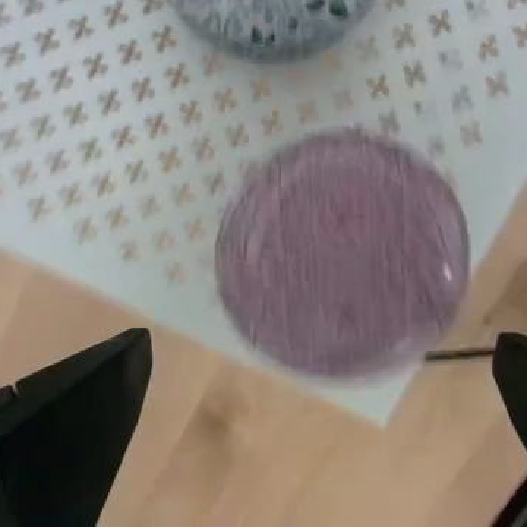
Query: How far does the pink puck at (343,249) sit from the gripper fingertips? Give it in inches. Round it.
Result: ~1 inch.
